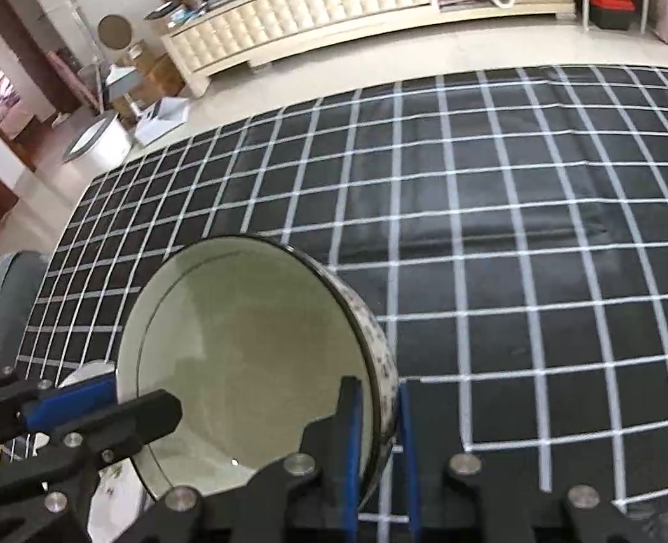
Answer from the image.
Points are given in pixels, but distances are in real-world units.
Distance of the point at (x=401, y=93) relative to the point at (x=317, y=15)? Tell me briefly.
roughly 116.0 cm
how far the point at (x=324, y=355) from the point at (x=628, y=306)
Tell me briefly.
Approximately 21.3 cm.
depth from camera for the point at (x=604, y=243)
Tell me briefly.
About 23.7 cm from the camera.
